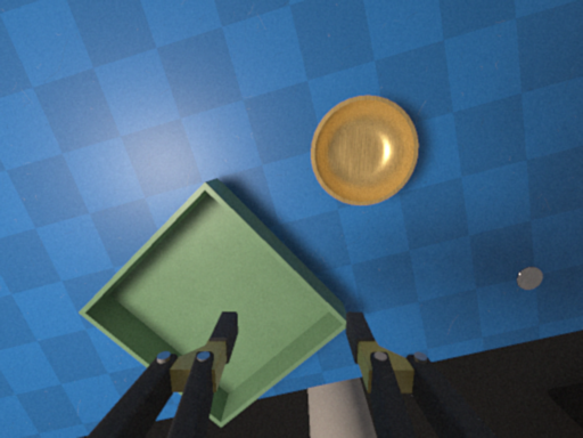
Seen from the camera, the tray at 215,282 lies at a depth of 26.4 cm.
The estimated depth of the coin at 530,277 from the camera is 26.0 cm.
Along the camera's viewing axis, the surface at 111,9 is 21.5 cm out.
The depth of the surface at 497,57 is 21.9 cm.
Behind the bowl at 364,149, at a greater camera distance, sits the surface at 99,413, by 7.3 cm.
